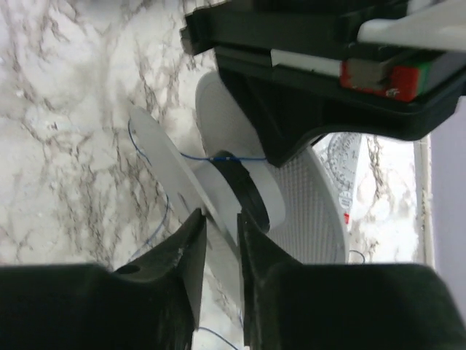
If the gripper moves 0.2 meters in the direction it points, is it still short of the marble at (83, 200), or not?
No
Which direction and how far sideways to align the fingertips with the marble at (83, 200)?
Left by 15.5 centimeters
